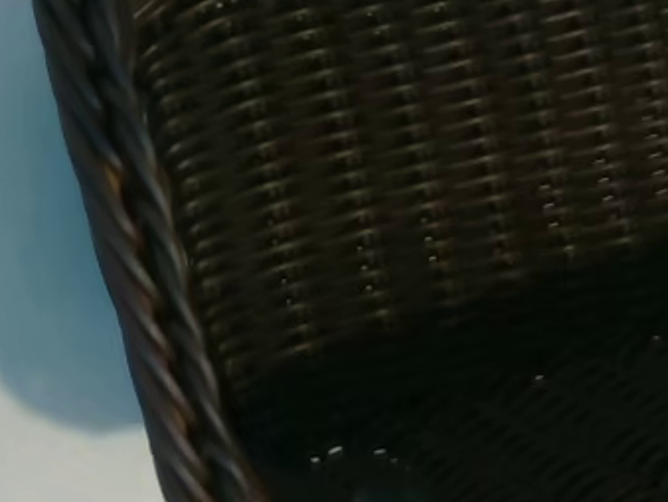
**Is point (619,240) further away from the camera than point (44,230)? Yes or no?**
yes

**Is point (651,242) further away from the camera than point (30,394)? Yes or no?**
yes

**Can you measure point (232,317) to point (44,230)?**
3.4 cm

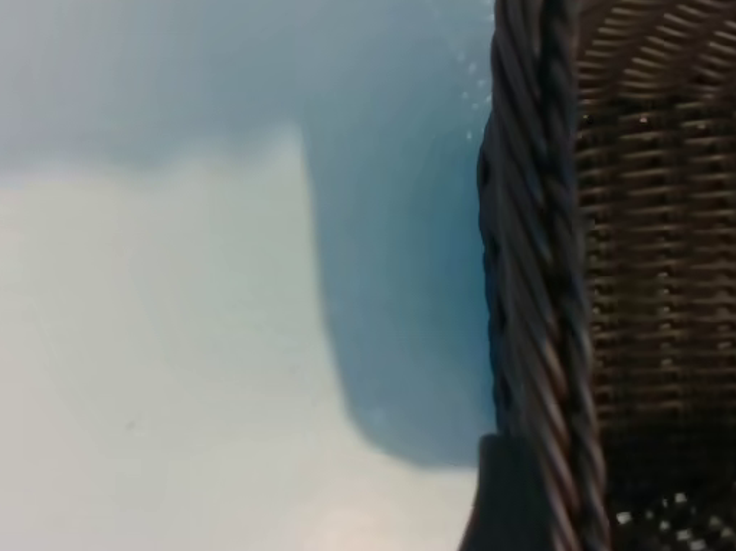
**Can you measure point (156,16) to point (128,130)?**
2.7 cm

